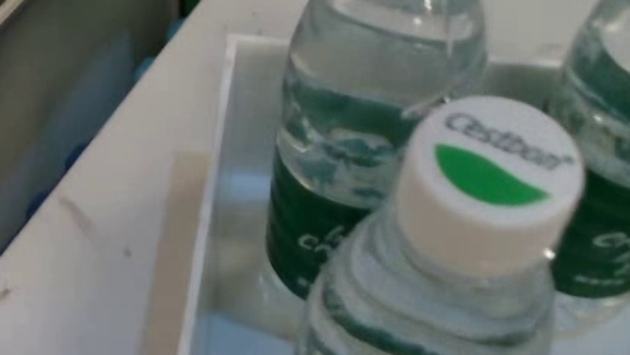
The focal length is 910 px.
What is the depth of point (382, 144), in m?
0.263
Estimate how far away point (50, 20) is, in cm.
72.0
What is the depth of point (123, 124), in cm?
43.2
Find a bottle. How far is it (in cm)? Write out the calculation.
Pixel: (425, 348)
Edge pixels: (310, 294), (547, 354)
Size in pixels = sqrt((547 - 310)**2 + (354 - 294)**2) = 244 px
Actual size ~ 5.6 cm
Distance from the camera = focal length * actual size / size in pixels = 910 * 5.6 / 244 = 20.9 cm
